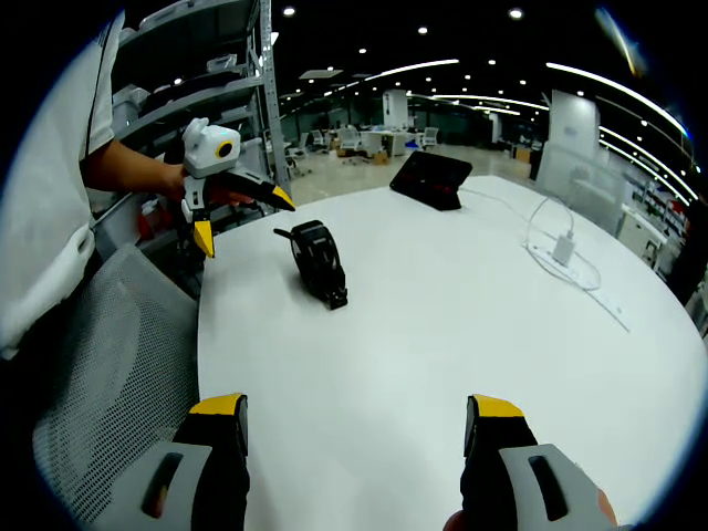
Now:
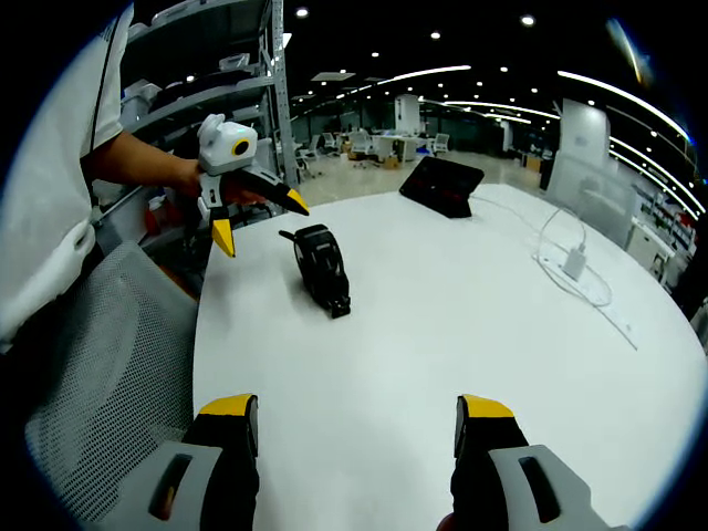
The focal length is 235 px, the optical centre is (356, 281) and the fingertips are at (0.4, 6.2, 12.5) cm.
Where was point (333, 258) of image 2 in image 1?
[329, 251]
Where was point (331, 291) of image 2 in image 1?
[328, 284]
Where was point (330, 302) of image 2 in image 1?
[328, 294]
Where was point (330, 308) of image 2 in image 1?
[328, 299]
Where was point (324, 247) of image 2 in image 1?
[320, 241]
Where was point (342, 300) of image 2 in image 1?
[339, 291]
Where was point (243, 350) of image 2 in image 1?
[247, 345]
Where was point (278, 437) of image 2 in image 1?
[276, 435]
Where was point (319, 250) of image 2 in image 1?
[316, 244]
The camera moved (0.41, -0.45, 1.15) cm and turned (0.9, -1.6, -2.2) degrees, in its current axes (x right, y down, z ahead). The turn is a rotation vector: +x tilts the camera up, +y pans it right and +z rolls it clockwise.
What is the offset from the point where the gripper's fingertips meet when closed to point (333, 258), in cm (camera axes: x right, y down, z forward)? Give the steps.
Match in image 1: (329, 251)
Lens distortion: small
With the camera's turn undone = (329, 251) rotated by (-0.9, 1.6, 2.2) degrees = (337, 254)
Parallax in x = 337 − 333 = 4 px, too small to triangulate
Depth ≈ 26.8 cm
Right of the camera = (x − centre x) × depth ÷ focal length = (333 − 356) × 26.8 ÷ 235 = -2.6 cm
Down from the camera = (y − centre y) × depth ÷ focal length = (258 − 281) × 26.8 ÷ 235 = -2.6 cm
From the fingertips = (right, down, depth) − fingertips = (-2.6, -2.6, 26.8) − (0.4, 6.2, 12.5) = (-3.0, -8.8, 14.3) cm
Between the fingers? no
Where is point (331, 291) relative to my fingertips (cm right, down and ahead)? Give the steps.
Match in image 1: (328, 284)
Lens distortion: small
With the camera's turn undone = (328, 284) rotated by (-0.9, 1.6, 2.2) degrees = (334, 287)
Parallax in y = 287 − 291 = -4 px, too small to triangulate
Depth ≈ 27.7 cm
Right of the camera = (x − centre x) × depth ÷ focal length = (331 − 356) × 27.7 ÷ 235 = -2.9 cm
Down from the camera = (y − centre y) × depth ÷ focal length = (291 − 281) × 27.7 ÷ 235 = 1.2 cm
From the fingertips = (right, down, depth) − fingertips = (-2.9, 1.2, 27.7) − (0.4, 6.2, 12.5) = (-3.3, -5.0, 15.2) cm
Between the fingers? no
